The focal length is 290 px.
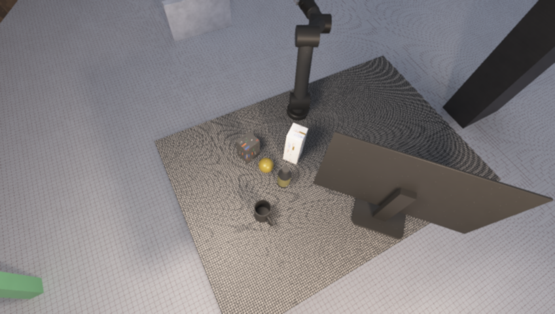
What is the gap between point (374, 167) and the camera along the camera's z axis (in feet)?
3.047

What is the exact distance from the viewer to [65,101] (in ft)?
7.501

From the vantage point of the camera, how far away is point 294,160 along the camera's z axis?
50.74 inches

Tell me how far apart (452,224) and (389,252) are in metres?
0.877

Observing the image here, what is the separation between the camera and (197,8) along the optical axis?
2518 mm

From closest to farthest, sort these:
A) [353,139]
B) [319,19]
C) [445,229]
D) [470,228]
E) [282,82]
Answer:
1. [353,139]
2. [470,228]
3. [319,19]
4. [445,229]
5. [282,82]

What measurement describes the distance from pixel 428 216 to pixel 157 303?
59.89 inches

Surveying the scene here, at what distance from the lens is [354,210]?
1.214m

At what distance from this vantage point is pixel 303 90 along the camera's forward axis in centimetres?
130.0

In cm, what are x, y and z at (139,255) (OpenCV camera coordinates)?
(-85.7, 61.0, 177.0)

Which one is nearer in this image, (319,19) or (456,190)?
(456,190)

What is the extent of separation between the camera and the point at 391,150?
0.827 metres

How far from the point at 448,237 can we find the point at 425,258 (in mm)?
239

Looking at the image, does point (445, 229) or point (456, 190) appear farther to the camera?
point (445, 229)

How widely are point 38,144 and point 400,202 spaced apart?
8.036 ft

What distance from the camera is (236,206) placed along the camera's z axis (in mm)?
1201

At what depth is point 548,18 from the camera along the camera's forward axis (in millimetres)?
1623

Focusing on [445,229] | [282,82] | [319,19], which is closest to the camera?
[319,19]

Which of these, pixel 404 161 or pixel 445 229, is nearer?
pixel 404 161

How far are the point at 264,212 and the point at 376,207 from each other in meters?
0.480

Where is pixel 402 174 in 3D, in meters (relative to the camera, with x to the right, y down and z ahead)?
(0.400, 0.058, 0.913)

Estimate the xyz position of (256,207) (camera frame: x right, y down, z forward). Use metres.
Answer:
(-0.086, 0.203, 1.160)

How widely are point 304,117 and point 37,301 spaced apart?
5.972 feet
